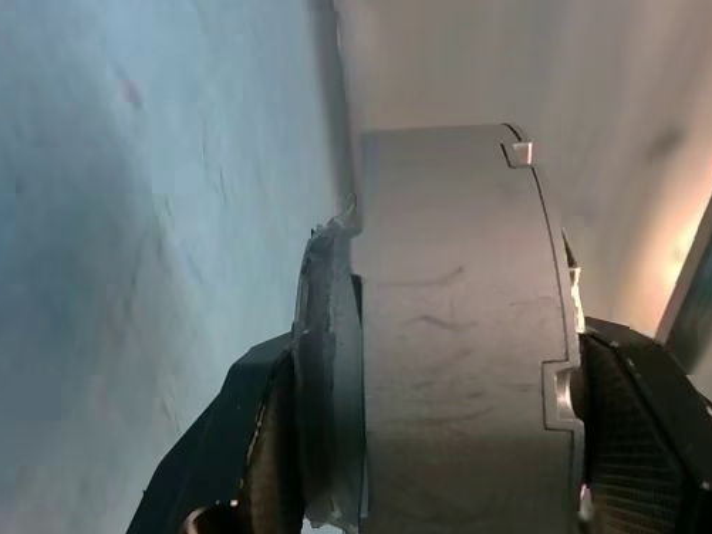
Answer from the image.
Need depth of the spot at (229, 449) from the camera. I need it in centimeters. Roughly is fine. The camera is 7 cm from the spot at (229, 449).
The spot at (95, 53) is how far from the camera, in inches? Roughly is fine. I'd say 6 in.
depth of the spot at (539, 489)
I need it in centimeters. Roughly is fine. 7 cm or so.
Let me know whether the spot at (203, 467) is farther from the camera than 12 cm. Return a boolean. false
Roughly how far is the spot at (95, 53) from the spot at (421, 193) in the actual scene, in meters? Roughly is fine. Just about 0.12 m.
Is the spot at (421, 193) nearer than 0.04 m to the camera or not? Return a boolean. false
